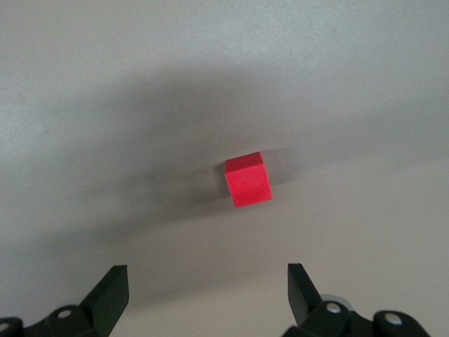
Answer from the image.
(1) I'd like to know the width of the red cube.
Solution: 3.6 centimeters wide.
